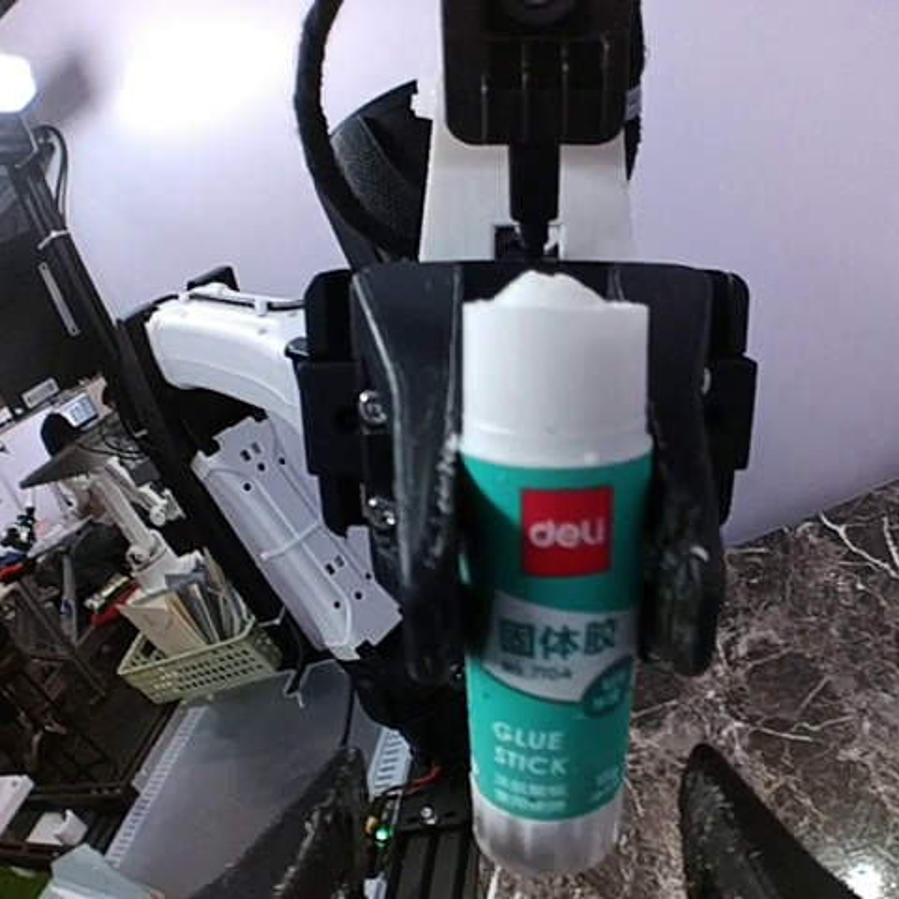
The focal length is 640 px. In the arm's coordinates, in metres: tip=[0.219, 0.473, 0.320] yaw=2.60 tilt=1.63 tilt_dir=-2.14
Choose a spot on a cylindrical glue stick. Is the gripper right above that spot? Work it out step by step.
Cylindrical glue stick: pixel (553, 435)
Spot straight below the gripper: (524, 776)
Gap right in the picture: about 0.026 m
Gap up in the picture: about -0.005 m, ignoring height (the point only appears above the landing spot because of the viewpoint)
Picture right, in the arm's axes = (cos(yaw), sin(yaw)) = (cos(2.60), sin(2.60)) = (-0.857, 0.516)
Picture up, in the arm's axes = (-sin(yaw), cos(yaw)) = (-0.516, -0.857)
Move = gap right * picture right + gap up * picture up = 0.026 * (-0.857, 0.516) + (-0.005) * (-0.516, -0.857) = (-0.020, 0.018) m
Target = tip + move = (0.219, 0.473) + (-0.020, 0.018) = (0.199, 0.491) m
Length of the move = sqrt((-0.020)^2 + 0.018^2) = 0.027 m
Lined up (within 0.02 m)? 0.027 >= 0.02, so no
